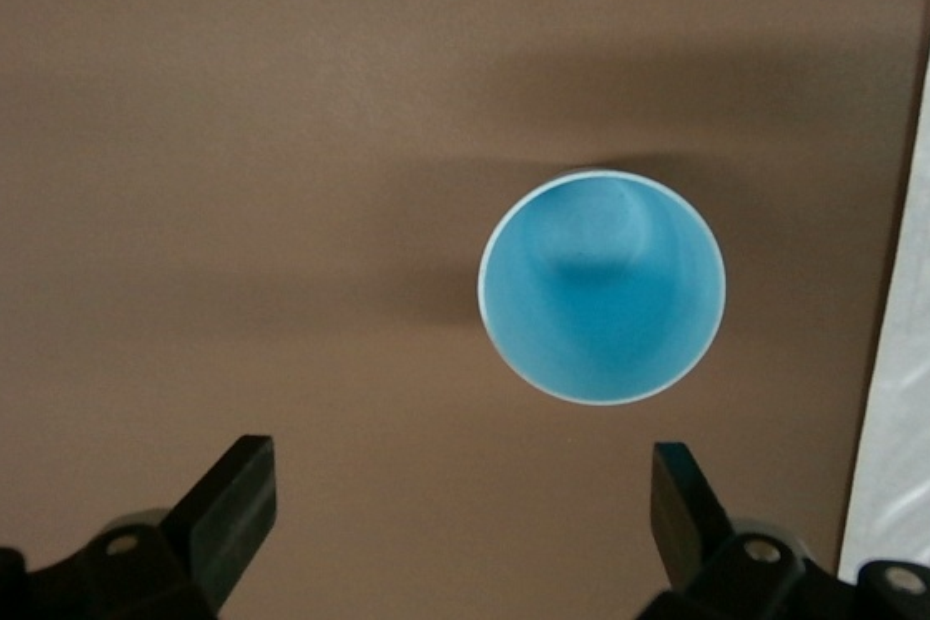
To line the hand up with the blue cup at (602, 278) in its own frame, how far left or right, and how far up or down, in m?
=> right by 0.053 and up by 0.030
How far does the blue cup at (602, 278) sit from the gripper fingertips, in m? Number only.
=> 0.136
